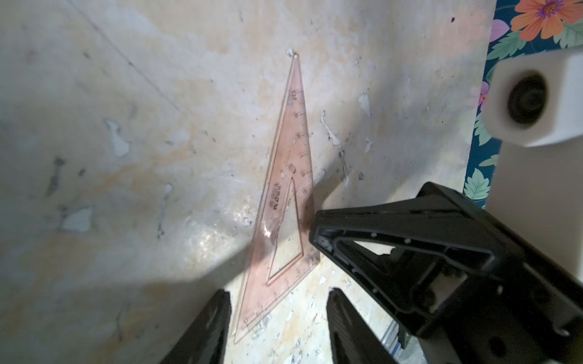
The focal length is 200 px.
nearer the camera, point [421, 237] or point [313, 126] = point [421, 237]
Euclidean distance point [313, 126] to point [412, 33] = 144 millimetres
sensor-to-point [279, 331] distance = 130 millimetres
